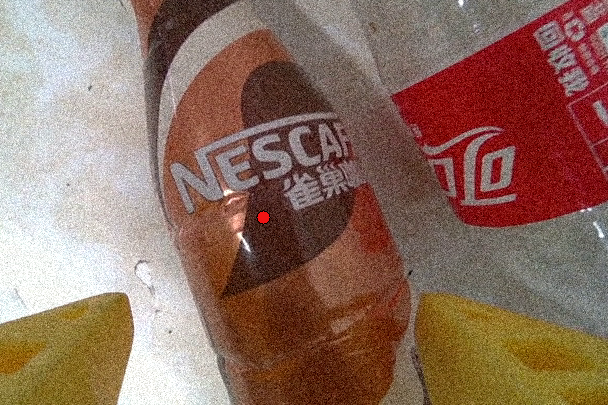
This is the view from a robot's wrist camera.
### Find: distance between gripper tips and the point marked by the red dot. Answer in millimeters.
23 millimetres

